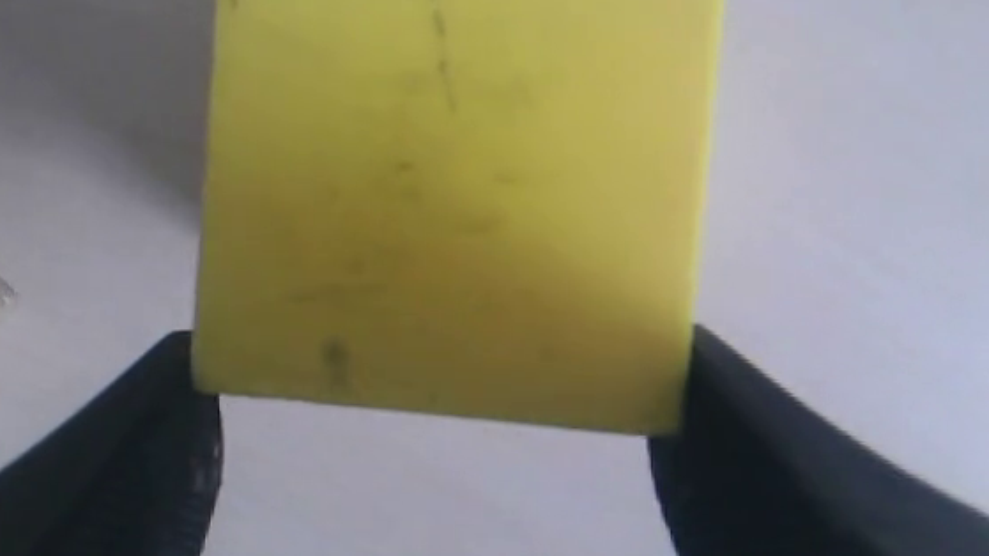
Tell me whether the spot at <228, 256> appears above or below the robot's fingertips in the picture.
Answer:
Above
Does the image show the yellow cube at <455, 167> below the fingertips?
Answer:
No
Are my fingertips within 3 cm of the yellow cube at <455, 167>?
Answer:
No
